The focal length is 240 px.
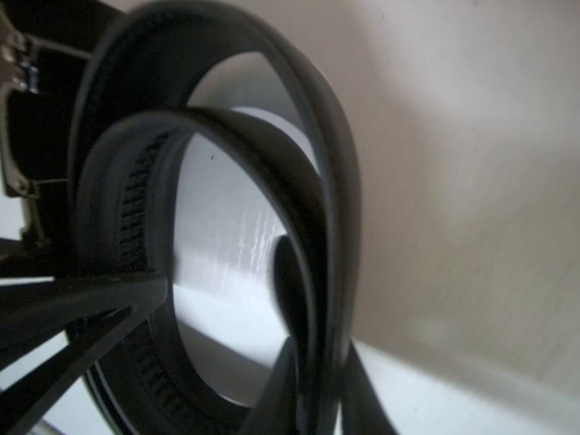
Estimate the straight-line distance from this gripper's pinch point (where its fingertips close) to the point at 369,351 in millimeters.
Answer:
28

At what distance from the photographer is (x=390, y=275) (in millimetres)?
95

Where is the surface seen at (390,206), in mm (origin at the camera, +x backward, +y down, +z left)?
(-88, -4, -38)

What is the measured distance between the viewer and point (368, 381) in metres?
0.070

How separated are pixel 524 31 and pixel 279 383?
0.119 meters

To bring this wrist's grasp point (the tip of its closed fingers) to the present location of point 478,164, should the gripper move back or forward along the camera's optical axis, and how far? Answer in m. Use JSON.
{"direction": "back", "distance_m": 0.020}

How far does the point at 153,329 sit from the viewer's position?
14.0 centimetres

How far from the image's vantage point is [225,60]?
93mm

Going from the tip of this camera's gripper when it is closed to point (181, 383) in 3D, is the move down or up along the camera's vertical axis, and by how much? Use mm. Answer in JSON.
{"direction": "down", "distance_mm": 35}

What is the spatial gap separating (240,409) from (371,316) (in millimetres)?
90

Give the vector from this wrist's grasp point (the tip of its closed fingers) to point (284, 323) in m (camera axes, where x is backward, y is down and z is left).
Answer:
(-0.014, -0.006, 0.011)

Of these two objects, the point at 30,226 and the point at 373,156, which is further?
the point at 30,226

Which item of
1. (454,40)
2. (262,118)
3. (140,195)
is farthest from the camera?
(140,195)

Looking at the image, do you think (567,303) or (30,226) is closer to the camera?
(567,303)

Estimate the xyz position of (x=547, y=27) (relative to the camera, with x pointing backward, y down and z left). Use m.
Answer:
(-0.062, -0.051, -0.074)

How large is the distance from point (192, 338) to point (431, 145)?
144 millimetres

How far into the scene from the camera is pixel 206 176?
0.112 meters

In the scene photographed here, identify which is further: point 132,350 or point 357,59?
point 132,350

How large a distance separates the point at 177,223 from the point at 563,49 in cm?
15.4

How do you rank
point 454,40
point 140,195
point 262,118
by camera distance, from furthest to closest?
1. point 140,195
2. point 262,118
3. point 454,40

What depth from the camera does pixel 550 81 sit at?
0.064 metres

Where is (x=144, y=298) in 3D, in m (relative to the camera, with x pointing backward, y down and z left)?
(-0.124, 0.036, 0.069)

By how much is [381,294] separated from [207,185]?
0.087 meters

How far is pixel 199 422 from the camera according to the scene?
0.135 meters

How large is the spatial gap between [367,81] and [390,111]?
1.2 cm

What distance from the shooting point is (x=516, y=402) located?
0.089 m

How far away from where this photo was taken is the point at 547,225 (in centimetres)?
7.2
